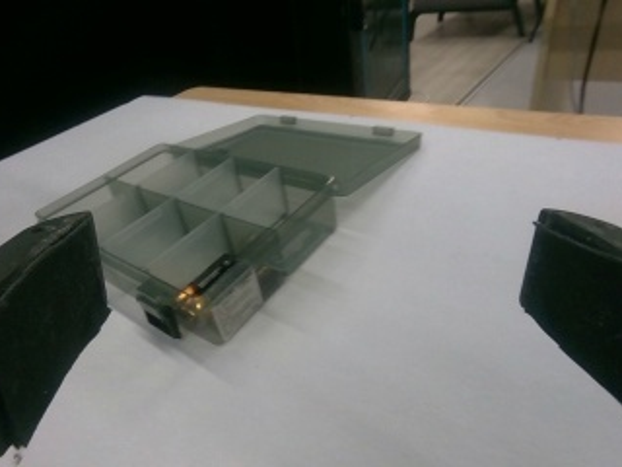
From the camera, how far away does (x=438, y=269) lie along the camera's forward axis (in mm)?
262

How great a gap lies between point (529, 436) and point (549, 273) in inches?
5.00

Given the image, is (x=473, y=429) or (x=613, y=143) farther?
(x=613, y=143)

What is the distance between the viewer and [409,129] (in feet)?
1.44

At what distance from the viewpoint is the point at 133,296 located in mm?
279

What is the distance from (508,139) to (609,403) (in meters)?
0.26

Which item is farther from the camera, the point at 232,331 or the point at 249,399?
the point at 232,331

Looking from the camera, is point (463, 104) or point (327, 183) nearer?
point (327, 183)

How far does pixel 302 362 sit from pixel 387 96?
1933 millimetres

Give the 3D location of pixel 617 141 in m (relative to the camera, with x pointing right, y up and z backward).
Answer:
(0.259, 0.079, -0.376)

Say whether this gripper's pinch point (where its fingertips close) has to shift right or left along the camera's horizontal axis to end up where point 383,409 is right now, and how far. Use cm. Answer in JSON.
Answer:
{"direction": "right", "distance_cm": 3.2}

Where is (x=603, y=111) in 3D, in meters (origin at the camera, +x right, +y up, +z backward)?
(0.894, 0.373, -1.354)

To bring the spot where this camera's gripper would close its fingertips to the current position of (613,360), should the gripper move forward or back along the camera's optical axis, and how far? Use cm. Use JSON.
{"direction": "back", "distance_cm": 4.3}

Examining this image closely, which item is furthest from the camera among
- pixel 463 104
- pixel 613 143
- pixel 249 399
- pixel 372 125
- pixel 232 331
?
pixel 463 104

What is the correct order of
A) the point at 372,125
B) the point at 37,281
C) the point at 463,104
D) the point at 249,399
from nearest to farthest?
the point at 37,281 < the point at 249,399 < the point at 372,125 < the point at 463,104

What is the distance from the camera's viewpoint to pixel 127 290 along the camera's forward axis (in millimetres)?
278

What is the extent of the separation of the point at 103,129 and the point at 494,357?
1.865 ft

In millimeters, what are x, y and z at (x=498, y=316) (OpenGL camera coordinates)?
(97, -43, -226)

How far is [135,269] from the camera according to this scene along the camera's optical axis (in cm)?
23.6

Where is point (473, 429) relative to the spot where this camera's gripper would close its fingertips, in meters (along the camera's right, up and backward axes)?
(0.066, -0.074, -0.066)

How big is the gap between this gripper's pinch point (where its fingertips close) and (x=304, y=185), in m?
0.20

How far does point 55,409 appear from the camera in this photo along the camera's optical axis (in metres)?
0.21

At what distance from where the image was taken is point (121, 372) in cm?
22.9

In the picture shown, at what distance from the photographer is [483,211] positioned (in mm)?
302

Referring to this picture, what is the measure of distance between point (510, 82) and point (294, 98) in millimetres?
2068

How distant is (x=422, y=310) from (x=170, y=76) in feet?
3.33

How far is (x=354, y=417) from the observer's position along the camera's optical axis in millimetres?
190
